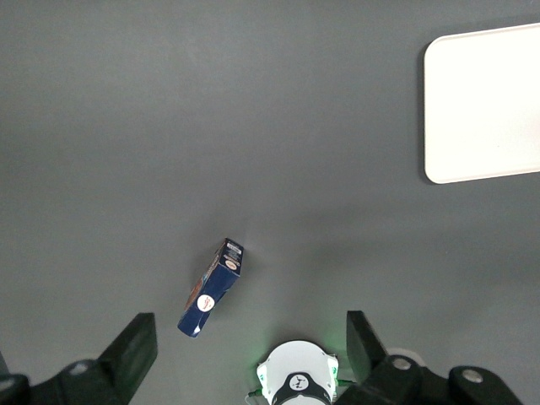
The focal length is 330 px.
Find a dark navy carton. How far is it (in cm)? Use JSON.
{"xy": [222, 273], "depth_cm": 55.8}
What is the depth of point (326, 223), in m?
0.666
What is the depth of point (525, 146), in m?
0.625
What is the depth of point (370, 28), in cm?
56.3
